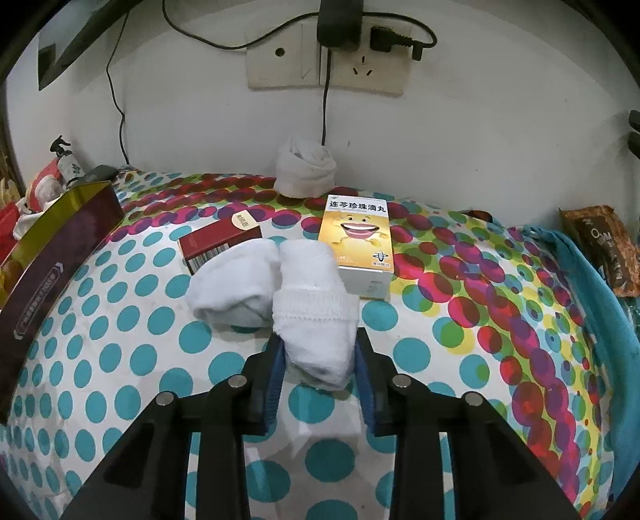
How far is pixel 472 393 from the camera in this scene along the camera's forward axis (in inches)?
2.60

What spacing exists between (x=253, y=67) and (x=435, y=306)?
0.980 ft

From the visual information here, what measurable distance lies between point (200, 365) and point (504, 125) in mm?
341

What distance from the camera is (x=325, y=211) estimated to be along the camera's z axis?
187mm

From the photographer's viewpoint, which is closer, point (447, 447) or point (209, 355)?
point (447, 447)

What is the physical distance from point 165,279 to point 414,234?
0.224 metres

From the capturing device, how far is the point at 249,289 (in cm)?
12.0

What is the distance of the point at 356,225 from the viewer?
0.571 feet

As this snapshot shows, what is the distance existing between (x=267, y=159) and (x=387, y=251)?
8.30 inches

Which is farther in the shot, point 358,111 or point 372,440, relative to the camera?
point 358,111

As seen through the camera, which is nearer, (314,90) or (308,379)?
(308,379)

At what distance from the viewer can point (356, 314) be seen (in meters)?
0.114

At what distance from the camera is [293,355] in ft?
0.344

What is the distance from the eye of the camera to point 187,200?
26.0cm

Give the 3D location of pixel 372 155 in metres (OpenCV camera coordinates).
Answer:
(0.059, -0.128, 0.247)

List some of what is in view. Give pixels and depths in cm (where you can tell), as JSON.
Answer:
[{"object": "brown snack packet", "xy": [604, 244]}, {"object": "red box", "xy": [218, 242], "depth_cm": 16.4}, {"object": "yellow medicine box", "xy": [358, 244], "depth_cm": 16.1}, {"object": "blue towel", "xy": [588, 288]}, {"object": "socket", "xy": [326, 60], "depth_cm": 17.7}, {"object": "white rolled sock", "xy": [314, 316], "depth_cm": 10.7}]

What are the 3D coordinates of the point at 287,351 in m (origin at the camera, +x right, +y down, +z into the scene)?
(-0.015, 0.037, 0.109)

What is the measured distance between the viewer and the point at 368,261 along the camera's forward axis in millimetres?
150
